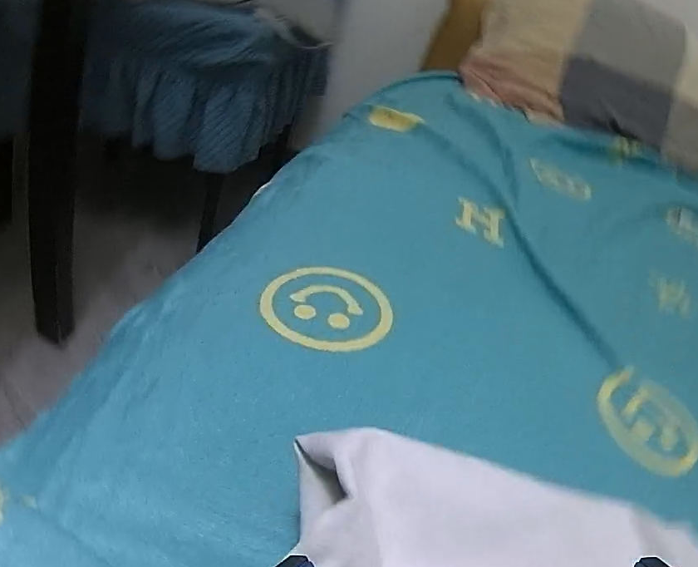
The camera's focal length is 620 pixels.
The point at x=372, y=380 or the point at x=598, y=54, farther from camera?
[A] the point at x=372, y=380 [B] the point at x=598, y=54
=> B
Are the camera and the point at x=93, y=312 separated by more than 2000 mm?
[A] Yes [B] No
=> B
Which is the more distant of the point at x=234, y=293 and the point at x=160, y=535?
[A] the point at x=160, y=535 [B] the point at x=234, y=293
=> B
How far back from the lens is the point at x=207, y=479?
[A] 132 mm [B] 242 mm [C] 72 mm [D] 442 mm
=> B
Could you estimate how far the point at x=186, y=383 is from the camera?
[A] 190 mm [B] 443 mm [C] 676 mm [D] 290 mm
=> D
